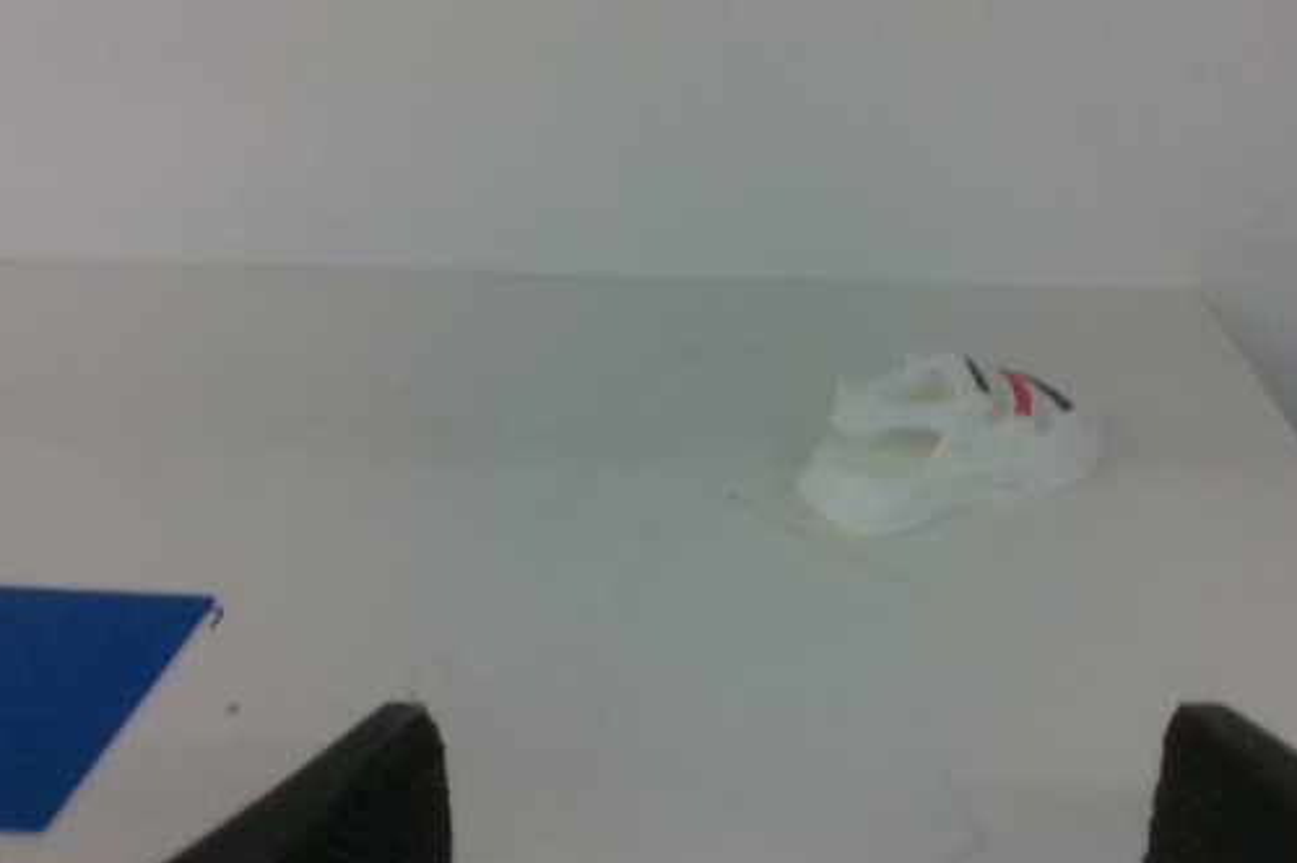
Before I go further, how long is the shoe? Reply in plain English.
10.7 cm end to end.
Which is more close to camera, the shoe or the mat? Reply in plain English.
The mat is closer to the camera.
How wide is the shoe, so I know how far to open the claw? Reply in plain English.
Approximately 6.0 cm.
